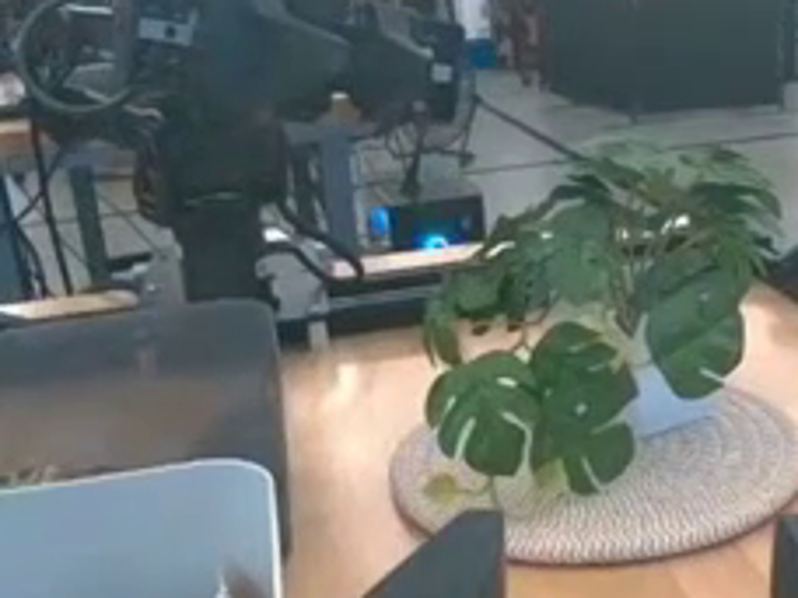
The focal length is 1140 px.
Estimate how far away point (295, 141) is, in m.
0.707
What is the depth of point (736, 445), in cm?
53.1
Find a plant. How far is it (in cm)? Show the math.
Pixel: (603, 281)
Edge pixels: (443, 451), (757, 172)
Size in pixels = sqrt((757 - 443)^2 + (451 - 172)^2) = 420 px
Physical size: about 19.2 cm
Distance from the camera = focal length * physical size / size in pixels = 1140 * 19.2 / 420 = 52.1 cm
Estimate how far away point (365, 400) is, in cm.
65.0
